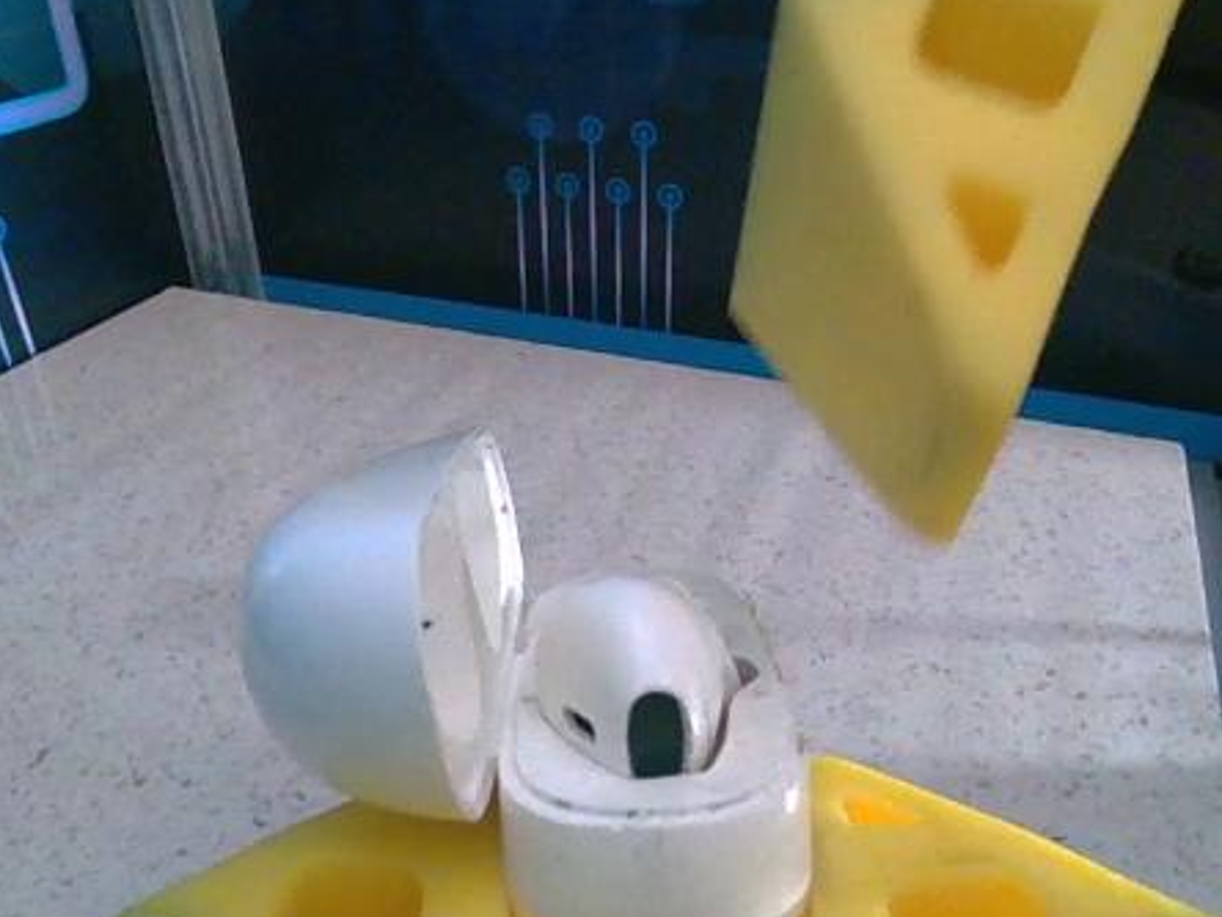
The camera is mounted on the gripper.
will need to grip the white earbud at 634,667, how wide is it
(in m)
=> 0.014 m
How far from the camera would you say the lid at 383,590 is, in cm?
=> 6.4 cm
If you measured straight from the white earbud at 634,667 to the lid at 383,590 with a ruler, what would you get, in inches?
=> 0.6 in
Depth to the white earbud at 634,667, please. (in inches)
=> 2.7 in
